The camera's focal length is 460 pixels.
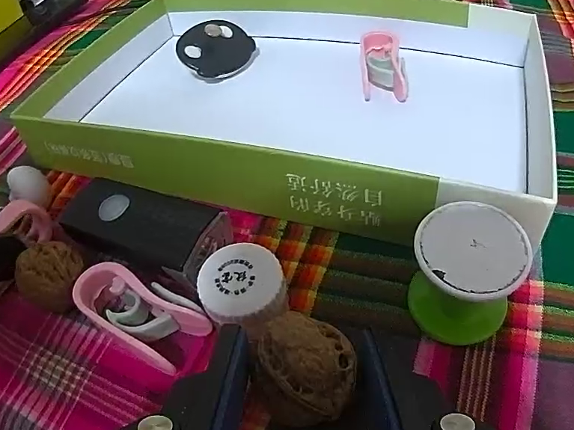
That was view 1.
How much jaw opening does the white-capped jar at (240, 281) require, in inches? About 1.1 inches
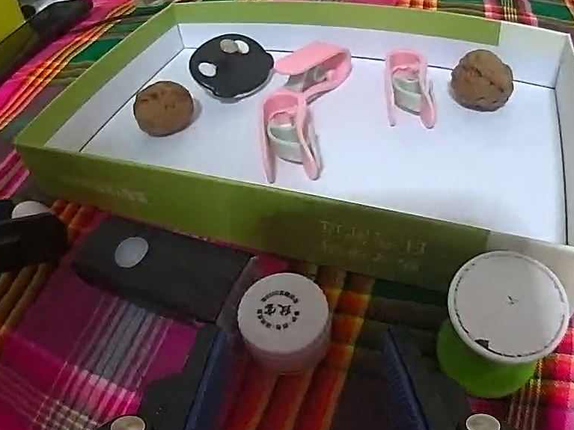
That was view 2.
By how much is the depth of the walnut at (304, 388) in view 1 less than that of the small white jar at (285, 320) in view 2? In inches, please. 0.9 inches
